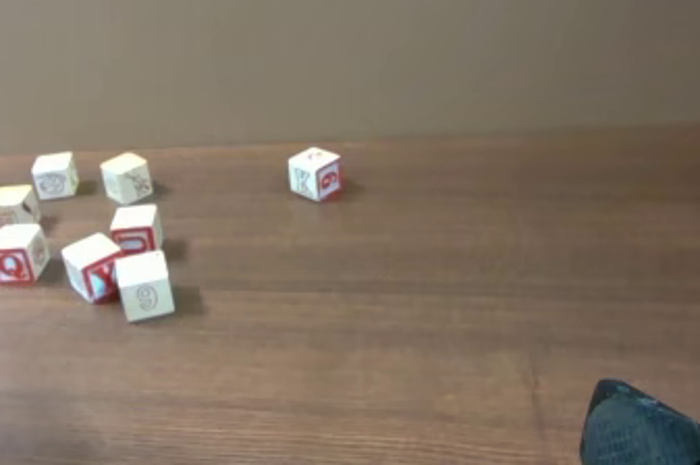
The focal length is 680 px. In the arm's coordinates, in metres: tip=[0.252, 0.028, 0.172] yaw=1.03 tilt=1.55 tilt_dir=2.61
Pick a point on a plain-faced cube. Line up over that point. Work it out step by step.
Plain-faced cube: pixel (92, 256)
Where the gripper would land: below the image
Gap right in the image ≈ -0.128 m
Gap up in the image ≈ 0.296 m
Image right, in the arm's axes = (cos(yaw), sin(yaw)) = (cos(1.03), sin(1.03)) = (0.515, 0.857)
Image up, in the arm's axes = (-sin(yaw), cos(yaw)) = (-0.857, 0.515)
Move = gap right × image right + gap up × image up = -0.128 × (0.515, 0.857) + 0.296 × (-0.857, 0.515) = (-0.320, 0.043) m
New position = tip + move = (0.252, 0.028) + (-0.320, 0.043) = (-0.068, 0.071) m
Distance to move = √((-0.320)² + 0.043²) = 0.323 m
Lined up before the move (within 0.02 m)? 0.323 ≥ 0.02, so no
